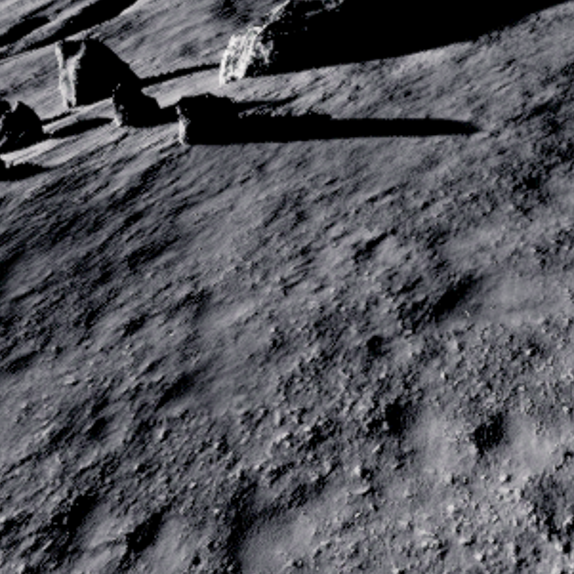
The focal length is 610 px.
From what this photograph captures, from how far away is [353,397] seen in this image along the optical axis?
27.0ft

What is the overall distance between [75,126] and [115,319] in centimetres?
1521

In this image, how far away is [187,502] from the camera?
24.2 ft

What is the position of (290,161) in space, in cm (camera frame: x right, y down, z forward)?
(3, -300, 1442)

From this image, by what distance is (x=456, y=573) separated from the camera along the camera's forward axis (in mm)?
6251

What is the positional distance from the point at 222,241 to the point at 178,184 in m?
3.47

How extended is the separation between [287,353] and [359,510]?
8.94 ft

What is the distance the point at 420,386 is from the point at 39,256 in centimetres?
915

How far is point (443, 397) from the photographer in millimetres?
7959

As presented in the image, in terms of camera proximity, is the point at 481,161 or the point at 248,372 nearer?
the point at 248,372

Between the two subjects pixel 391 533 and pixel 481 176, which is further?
pixel 481 176

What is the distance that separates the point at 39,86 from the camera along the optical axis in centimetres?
5707

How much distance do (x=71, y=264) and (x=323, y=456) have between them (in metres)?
7.63

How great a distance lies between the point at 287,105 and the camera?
1775 cm

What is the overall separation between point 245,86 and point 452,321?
1534 centimetres

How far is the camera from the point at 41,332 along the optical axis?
10836 millimetres

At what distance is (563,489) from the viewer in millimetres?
6749

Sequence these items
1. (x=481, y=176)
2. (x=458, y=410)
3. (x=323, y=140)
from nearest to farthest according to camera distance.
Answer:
(x=458, y=410), (x=481, y=176), (x=323, y=140)

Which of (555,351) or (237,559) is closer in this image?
(237,559)

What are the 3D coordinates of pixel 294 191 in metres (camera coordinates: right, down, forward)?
(0.10, -2.07, 13.14)

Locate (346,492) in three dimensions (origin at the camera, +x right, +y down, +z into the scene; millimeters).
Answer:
(606, 2272, 7132)

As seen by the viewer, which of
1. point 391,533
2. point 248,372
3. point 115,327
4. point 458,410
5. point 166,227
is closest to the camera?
point 391,533

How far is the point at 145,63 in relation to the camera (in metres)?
50.9
